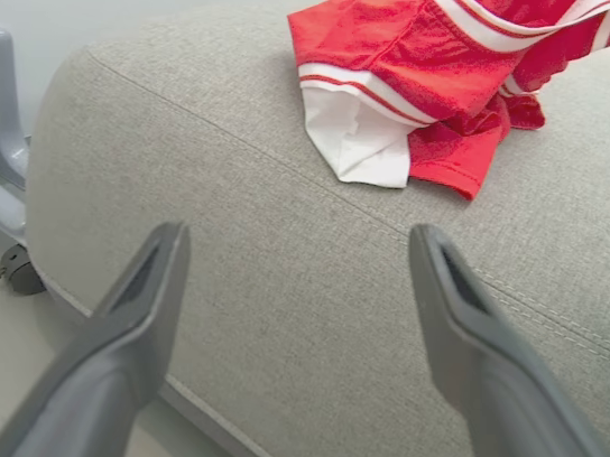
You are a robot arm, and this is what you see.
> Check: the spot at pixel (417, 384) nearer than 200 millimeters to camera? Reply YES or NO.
NO
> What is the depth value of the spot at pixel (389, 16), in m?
0.331
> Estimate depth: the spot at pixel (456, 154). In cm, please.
34.4
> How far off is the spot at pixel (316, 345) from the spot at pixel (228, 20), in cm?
29.5
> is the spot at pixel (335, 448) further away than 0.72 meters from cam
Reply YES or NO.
NO
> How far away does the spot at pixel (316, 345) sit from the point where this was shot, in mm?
345
